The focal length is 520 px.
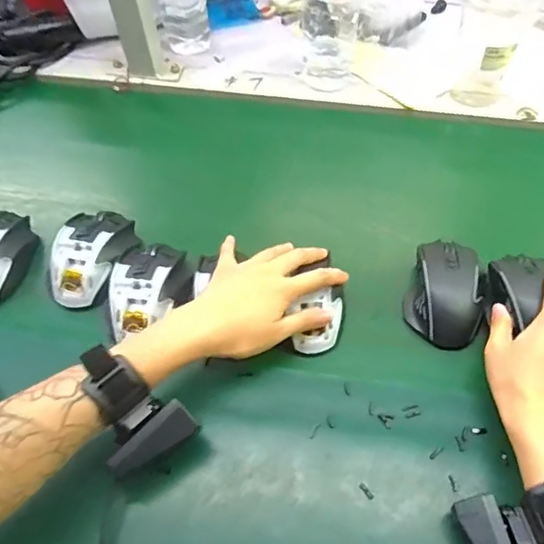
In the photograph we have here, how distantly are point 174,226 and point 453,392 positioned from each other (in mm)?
575

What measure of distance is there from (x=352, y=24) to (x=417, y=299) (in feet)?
1.265

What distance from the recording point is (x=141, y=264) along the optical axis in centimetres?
49.7

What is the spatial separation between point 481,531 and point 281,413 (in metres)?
0.181

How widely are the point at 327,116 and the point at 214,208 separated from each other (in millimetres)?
234

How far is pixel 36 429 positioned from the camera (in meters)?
0.338

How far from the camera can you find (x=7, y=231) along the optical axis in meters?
0.545

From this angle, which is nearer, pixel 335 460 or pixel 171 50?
pixel 335 460

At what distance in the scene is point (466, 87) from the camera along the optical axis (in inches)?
27.83

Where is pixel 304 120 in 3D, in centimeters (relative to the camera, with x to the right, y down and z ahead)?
(5.4, -22.9, 84.4)

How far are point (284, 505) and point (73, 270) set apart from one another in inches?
11.60

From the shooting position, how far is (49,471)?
35.0cm

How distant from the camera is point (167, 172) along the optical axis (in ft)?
2.729

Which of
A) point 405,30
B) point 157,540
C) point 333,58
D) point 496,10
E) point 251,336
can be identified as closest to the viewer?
point 157,540

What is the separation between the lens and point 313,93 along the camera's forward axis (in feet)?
2.329

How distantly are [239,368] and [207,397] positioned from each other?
0.043 metres

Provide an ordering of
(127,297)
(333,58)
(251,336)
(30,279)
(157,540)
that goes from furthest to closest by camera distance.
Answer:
(333,58), (30,279), (127,297), (251,336), (157,540)

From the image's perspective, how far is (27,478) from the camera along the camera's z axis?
0.337m

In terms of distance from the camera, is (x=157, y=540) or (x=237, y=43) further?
(x=237, y=43)

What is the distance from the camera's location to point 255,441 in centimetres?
41.2

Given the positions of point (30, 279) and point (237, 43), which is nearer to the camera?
point (30, 279)

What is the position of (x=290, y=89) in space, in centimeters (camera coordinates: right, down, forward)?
(2.8, -23.4, 72.1)

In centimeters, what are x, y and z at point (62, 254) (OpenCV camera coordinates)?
(-19.9, -1.2, 51.7)
